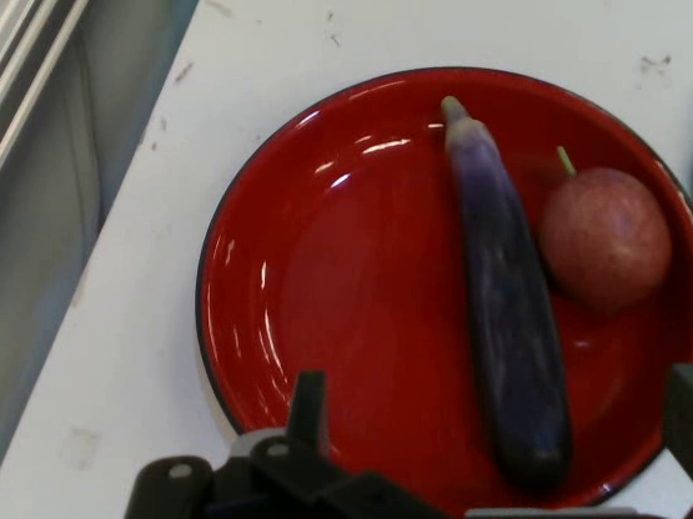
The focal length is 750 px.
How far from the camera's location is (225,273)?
393mm

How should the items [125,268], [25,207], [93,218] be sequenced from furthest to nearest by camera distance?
[93,218] → [25,207] → [125,268]

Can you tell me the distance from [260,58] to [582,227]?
9.62 inches

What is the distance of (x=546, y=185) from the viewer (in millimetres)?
410

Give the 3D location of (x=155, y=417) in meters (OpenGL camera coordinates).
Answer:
(-0.098, -0.081, -0.389)

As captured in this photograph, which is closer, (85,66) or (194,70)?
(194,70)

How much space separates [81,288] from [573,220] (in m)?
0.269

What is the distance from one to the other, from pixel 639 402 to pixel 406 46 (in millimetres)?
255

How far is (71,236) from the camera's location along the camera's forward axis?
76.3 centimetres

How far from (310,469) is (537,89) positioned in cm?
32.4

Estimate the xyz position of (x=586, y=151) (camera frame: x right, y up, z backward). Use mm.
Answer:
(126, 57, -399)

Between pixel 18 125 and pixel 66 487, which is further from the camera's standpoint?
pixel 18 125

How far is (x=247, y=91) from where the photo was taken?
475mm

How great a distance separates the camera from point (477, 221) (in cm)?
37.2

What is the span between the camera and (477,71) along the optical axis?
411 millimetres

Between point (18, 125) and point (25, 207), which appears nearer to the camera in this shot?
point (18, 125)

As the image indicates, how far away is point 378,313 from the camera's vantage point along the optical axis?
39.4cm

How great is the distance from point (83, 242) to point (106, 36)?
20.8cm

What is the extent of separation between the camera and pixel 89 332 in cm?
41.6

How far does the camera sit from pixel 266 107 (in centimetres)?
46.7

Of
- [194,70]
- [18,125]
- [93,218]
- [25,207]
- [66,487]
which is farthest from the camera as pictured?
[93,218]

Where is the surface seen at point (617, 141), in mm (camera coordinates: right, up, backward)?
(138, 60, -385)

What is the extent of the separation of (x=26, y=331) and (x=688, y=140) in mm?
568
